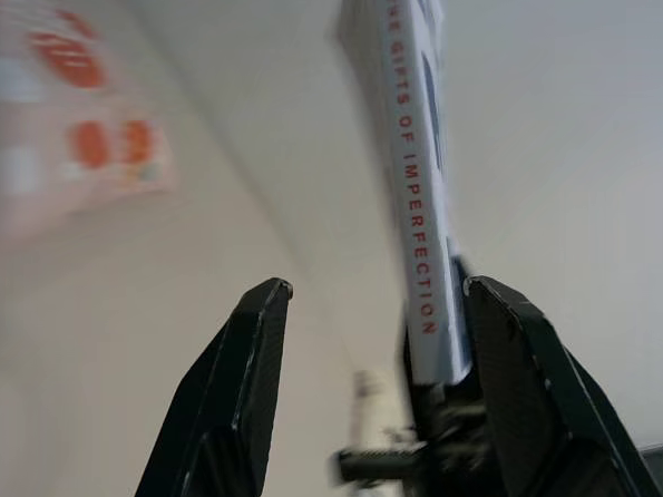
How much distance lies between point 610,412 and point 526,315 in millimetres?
21

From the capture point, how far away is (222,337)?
81 millimetres

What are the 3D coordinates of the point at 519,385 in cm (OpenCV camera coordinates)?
(3.3, 2.4, 7.9)

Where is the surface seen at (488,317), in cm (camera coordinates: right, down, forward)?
(3.3, 1.4, 9.5)

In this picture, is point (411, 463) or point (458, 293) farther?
point (411, 463)

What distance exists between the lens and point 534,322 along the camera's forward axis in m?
0.08

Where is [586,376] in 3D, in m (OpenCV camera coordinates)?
(0.041, 0.020, 0.072)

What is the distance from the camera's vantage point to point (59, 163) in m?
0.43

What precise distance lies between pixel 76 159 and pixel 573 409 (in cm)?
49.2

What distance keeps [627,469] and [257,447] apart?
0.06 meters

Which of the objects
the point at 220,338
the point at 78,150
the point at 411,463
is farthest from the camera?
the point at 78,150

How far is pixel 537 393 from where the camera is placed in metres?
0.07

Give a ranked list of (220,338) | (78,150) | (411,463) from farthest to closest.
(78,150) > (411,463) > (220,338)

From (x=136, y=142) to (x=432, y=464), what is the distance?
1.733ft

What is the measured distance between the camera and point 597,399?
0.07 m

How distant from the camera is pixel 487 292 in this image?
0.316ft

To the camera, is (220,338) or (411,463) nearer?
(220,338)

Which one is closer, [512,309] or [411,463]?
[512,309]

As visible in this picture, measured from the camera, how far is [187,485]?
60 millimetres

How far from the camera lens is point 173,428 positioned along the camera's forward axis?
6.7 centimetres

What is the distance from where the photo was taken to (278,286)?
0.10 m

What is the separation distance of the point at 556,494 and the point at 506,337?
26 mm

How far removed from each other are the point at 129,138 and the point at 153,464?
1.797 ft
